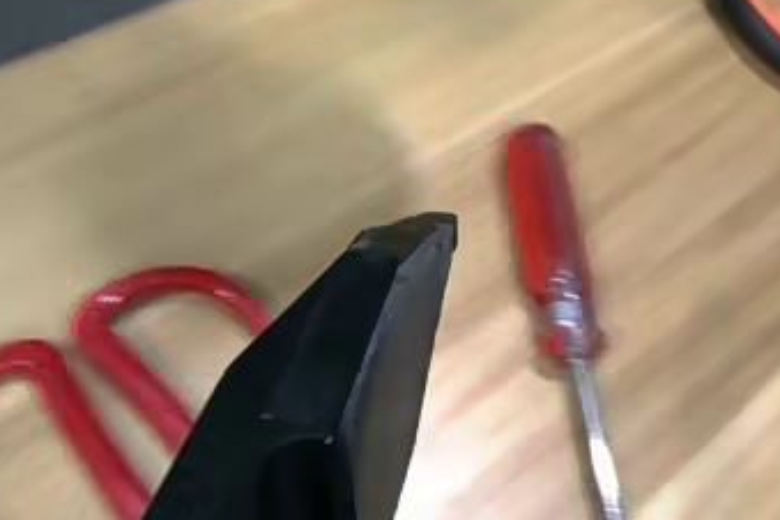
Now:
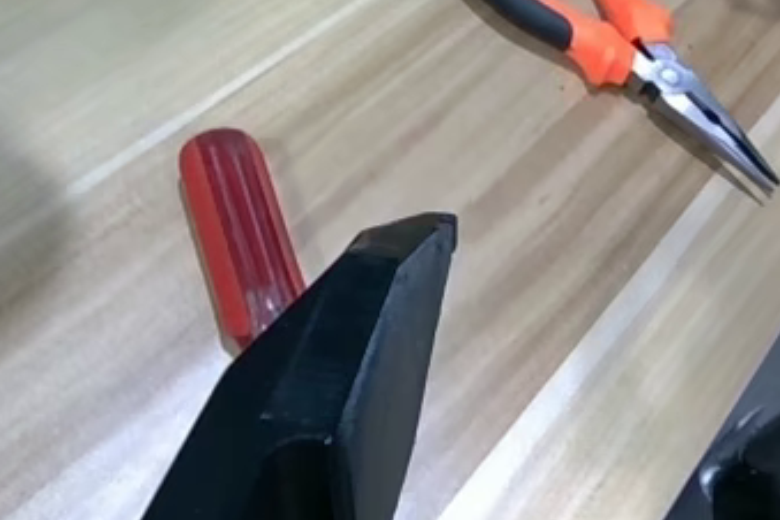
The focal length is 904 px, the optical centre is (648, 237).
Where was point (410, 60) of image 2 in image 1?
[679, 87]
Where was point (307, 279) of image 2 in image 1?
[586, 257]
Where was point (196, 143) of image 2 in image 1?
[512, 133]
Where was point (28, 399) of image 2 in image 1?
hidden
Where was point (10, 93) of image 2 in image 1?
[374, 77]
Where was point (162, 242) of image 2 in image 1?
[477, 211]
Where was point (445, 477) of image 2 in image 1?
[685, 438]
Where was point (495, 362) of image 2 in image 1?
[733, 350]
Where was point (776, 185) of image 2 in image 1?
out of view
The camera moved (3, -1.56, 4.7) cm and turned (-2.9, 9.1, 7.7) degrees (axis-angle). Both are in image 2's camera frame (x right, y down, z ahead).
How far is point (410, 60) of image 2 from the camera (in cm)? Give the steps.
In image 1: (679, 87)
Lens distortion: small
Without the rotation = (679, 87) rotated by (2.9, -9.1, -7.7) degrees = (511, 45)
Parallax in x = 511 - 410 = 101 px
Pixels from centre = 511 - 648 = -137 px
Depth = (focal length × move right - pixels from centre × move ahead) / parallax = (904 × 3 - (-137) × 4.7) / 101 = (2712 - (-643.9)) / 101 = 3355.9 / 101 = 33.2 cm
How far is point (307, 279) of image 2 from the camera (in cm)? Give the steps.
In image 1: (586, 257)
Lens distortion: small
Without the rotation = (586, 257) rotated by (2.9, -9.1, -7.7) degrees = (440, 229)
Parallax in x = 440 - 307 = 133 px
Pixels from centre = 440 - 648 = -208 px
Depth = (focal length × move right - pixels from centre × move ahead) / parallax = (904 × 3 - (-208) × 4.7) / 133 = (2712 - (-977.6)) / 133 = 3689.6 / 133 = 27.7 cm
